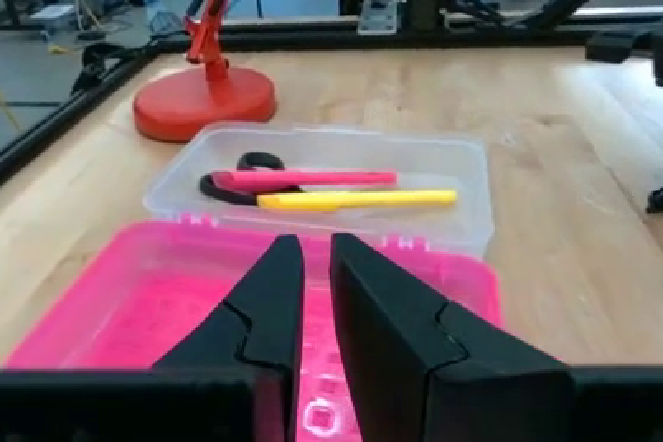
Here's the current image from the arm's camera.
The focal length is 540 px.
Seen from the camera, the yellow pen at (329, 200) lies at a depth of 38.2cm.
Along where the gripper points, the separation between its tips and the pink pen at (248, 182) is 27.5cm.
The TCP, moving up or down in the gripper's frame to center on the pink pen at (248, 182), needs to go 10.0cm down.
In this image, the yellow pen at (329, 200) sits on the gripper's right.
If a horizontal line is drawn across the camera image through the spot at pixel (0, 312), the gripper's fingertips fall above it.
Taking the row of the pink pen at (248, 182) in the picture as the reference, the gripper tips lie below it.
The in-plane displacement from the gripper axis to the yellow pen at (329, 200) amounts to 3.7cm right and 10.4cm down.
